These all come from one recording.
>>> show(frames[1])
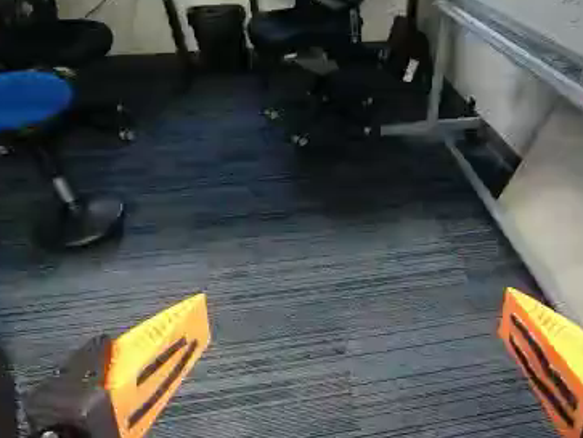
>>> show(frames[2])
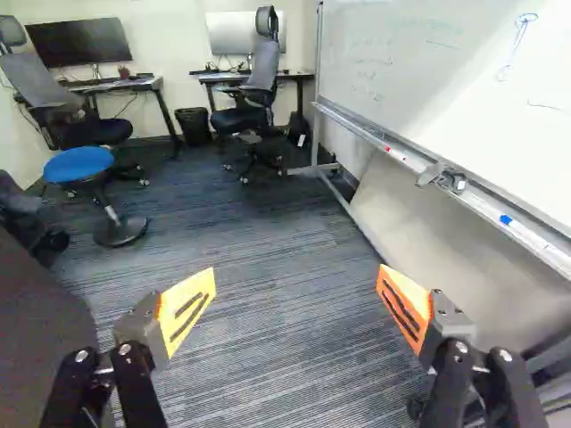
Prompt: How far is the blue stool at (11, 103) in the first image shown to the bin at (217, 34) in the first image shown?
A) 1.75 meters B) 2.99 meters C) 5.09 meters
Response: A)

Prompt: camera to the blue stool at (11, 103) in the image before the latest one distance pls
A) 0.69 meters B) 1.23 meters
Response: B)

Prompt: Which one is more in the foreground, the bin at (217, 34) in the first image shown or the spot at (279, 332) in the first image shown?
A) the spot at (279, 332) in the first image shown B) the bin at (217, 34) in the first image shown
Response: A)

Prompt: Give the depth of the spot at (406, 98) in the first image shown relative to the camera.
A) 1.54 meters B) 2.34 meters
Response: B)

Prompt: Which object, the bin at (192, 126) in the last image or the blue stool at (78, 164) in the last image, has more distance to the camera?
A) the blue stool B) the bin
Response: B)

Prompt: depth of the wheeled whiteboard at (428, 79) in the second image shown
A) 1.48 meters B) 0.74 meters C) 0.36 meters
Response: B)

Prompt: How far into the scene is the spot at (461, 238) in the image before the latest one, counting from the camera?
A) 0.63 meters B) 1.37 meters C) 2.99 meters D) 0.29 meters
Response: B)

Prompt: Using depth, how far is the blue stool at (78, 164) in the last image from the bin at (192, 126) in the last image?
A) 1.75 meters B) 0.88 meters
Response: A)

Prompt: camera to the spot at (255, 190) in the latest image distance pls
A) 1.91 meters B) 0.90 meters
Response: A)

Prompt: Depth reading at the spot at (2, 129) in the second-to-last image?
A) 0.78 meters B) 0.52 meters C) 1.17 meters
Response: C)

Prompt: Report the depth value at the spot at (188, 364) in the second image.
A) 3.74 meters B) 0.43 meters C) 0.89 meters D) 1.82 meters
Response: C)

